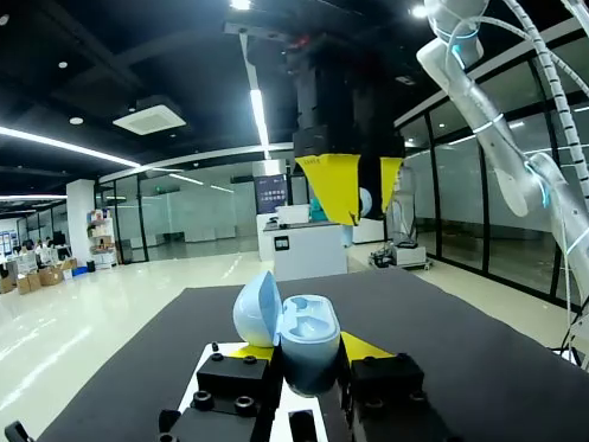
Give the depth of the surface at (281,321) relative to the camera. approx. 0.10 m
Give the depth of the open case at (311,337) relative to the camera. approx. 0.09 m
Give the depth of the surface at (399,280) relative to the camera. approx. 0.63 m
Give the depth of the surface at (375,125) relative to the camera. approx. 0.13 m
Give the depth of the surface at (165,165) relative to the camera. approx. 4.90 m
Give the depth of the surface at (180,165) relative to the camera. approx. 5.01 m
